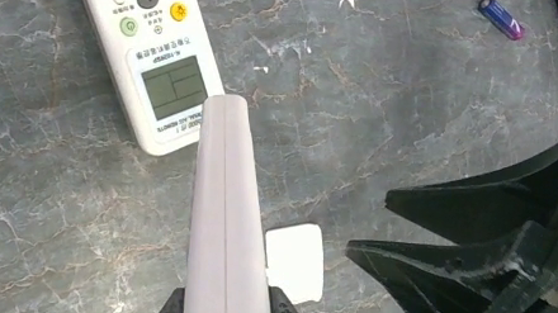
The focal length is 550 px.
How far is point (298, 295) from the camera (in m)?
0.338
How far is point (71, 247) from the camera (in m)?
0.267
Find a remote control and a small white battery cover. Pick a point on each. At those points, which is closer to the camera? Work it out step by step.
Remote control: pixel (150, 37), depth ≈ 24.5 cm
Small white battery cover: pixel (296, 262), depth ≈ 33.4 cm
Comparison: 24.5 < 33.4
Closer: remote control
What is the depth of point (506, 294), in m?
0.217
